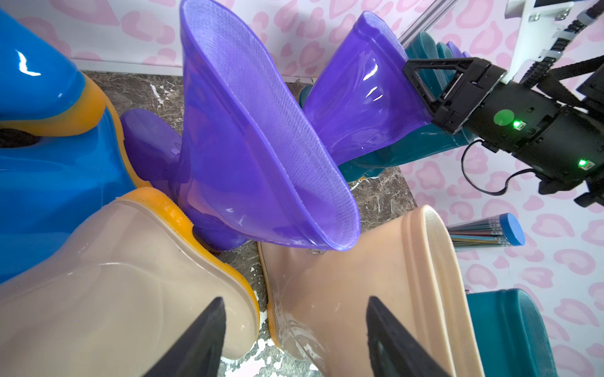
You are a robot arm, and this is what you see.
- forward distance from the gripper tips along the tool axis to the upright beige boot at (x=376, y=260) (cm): 7.7
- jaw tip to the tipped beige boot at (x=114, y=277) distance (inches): 5.7
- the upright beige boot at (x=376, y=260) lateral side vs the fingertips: right
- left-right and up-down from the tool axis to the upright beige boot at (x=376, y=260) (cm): right: 7.2; down: 5.0
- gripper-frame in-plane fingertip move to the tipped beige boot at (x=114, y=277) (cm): left: 13.3; down: 3.7
